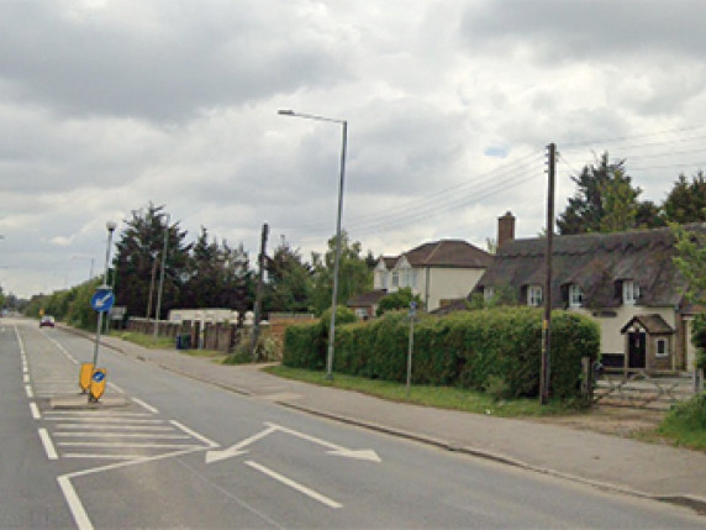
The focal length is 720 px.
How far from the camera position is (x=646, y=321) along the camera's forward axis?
34349mm

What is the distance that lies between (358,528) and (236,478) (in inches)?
113

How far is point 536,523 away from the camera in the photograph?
7378 millimetres

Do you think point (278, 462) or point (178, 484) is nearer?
point (178, 484)

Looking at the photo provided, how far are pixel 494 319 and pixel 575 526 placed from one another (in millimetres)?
13063

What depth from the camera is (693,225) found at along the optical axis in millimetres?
26076

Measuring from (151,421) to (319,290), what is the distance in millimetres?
50621

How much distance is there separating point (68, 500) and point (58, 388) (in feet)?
48.0

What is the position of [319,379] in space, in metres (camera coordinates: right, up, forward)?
(-1.22, -4.25, 26.83)

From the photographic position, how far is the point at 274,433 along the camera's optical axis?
1413 cm

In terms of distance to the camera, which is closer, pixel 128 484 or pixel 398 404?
pixel 128 484

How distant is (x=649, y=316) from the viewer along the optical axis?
34997 millimetres

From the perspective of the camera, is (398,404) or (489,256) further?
(489,256)

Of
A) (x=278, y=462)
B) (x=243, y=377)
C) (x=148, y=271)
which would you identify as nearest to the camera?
(x=278, y=462)

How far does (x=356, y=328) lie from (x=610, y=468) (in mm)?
17865

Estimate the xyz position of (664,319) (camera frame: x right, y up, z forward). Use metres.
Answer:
(15.72, -2.75, 35.05)

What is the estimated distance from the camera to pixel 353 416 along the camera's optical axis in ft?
56.2

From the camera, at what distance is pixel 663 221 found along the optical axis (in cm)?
5383

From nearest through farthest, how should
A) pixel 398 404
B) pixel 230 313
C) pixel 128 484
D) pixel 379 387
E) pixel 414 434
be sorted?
pixel 128 484 < pixel 414 434 < pixel 398 404 < pixel 379 387 < pixel 230 313

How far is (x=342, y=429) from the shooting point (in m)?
15.3

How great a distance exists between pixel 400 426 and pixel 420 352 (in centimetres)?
799

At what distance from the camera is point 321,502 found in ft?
26.8

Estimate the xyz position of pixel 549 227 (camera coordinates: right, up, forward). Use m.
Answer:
(5.12, 0.96, 18.31)
